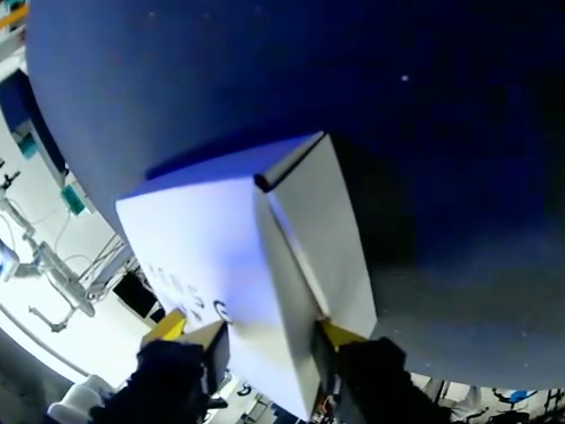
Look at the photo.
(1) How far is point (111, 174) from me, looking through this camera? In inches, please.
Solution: 10.5
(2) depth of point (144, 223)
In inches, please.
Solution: 5.6
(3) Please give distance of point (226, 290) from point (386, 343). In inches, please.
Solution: 2.7
